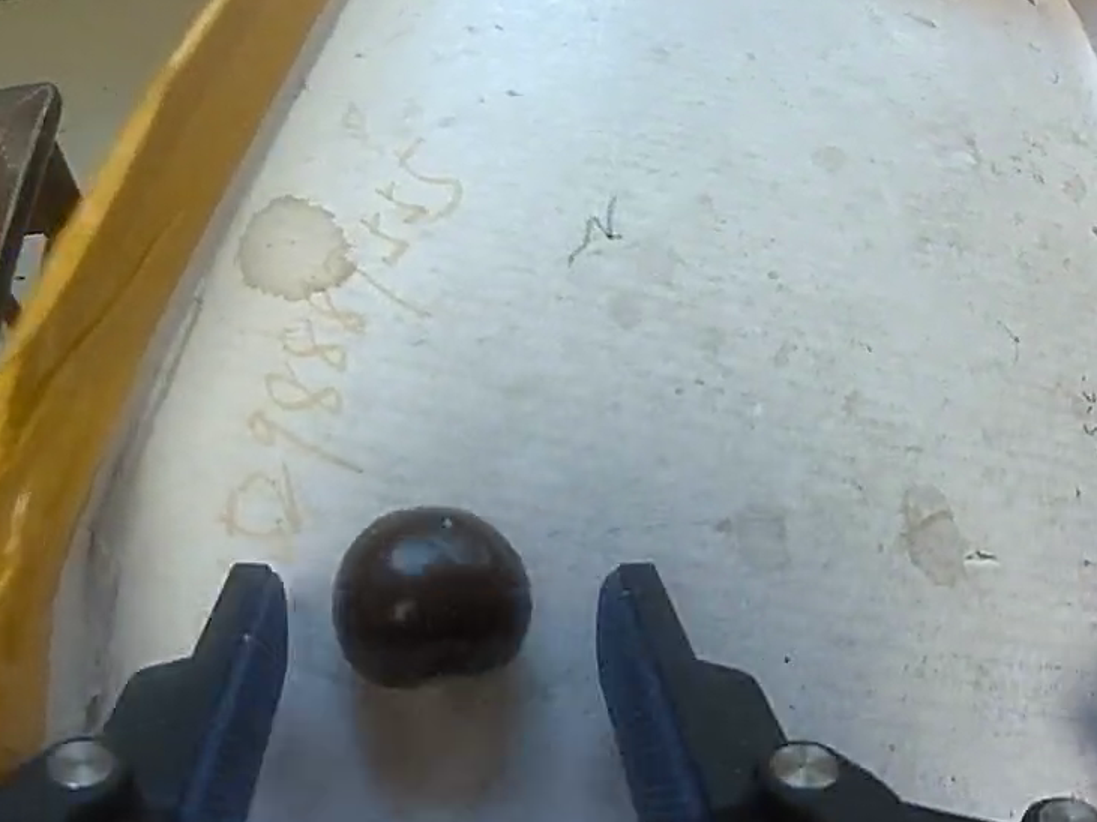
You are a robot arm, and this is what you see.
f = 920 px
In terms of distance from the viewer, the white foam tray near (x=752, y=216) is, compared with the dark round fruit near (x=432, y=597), farther.
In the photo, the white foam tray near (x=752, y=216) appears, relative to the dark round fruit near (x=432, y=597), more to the right.
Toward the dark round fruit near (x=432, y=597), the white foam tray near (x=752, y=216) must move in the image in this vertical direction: down.
